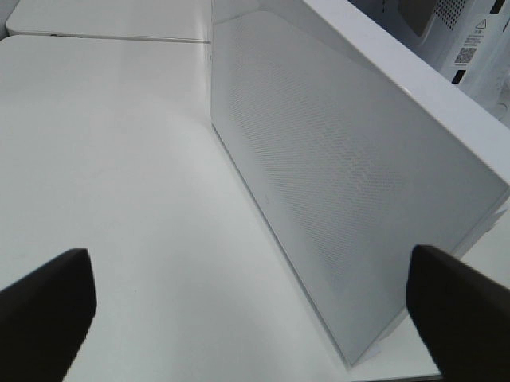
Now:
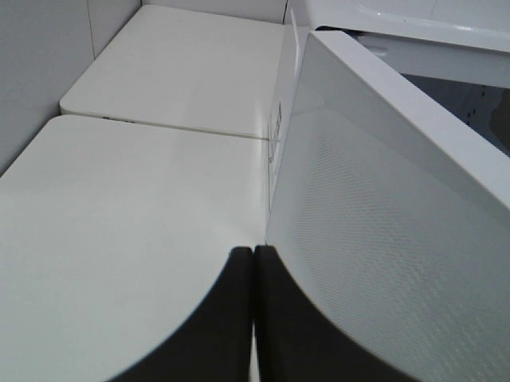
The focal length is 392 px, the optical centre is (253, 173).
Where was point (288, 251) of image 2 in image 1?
[226, 120]
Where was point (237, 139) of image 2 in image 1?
[180, 44]
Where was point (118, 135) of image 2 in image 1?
[68, 49]
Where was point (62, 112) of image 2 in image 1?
[10, 33]
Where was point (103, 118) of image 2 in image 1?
[51, 35]
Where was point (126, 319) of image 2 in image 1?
[103, 186]
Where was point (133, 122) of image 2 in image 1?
[80, 36]
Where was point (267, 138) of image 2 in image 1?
[208, 41]
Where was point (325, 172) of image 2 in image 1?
[240, 42]
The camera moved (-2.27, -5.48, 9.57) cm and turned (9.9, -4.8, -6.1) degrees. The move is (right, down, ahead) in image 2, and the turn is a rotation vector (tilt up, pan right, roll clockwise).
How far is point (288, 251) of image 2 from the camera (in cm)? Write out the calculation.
Match in image 1: (226, 120)
Lens distortion: small
Without the rotation = (226, 120) rotated by (-9.9, 4.8, 6.1) degrees = (261, 187)
Disparity in y = 187 − 251 = -64 px
Pixels from centre = 187 − 173 = 14 px
Depth = (focal length × move down − pixels from centre × move ahead) / disparity = (392 × (-5.48) − 14 × 9.57) / (-64) = (-2148.16 − 133.98) / (-64) = -2282.14 / (-64) = 35.7 cm
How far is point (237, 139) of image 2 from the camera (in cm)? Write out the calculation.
Match in image 1: (180, 44)
Lens distortion: small
Without the rotation = (180, 44) rotated by (-9.9, 4.8, 6.1) degrees = (226, 112)
Disparity in y = 112 − 139 = -27 px
Pixels from centre = 112 − 173 = -61 px
Depth = (focal length × move down − pixels from centre × move ahead) / disparity = (392 × (-5.48) − (-61) × 9.57) / (-27) = (-2148.16 − (-583.77)) / (-27) = -1564.39 / (-27) = 57.9 cm
